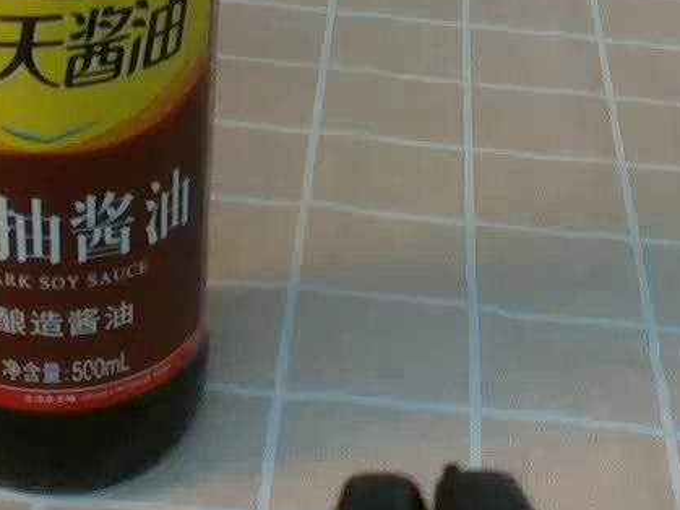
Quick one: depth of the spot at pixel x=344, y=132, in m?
It's 0.472m away.
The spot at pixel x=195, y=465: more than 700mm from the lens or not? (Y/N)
N
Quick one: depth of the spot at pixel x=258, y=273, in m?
0.416m from the camera.
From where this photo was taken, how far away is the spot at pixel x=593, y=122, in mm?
About 489mm.
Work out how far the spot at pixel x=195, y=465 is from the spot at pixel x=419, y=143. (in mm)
Close to 154mm.
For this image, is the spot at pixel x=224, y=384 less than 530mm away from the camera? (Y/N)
Y
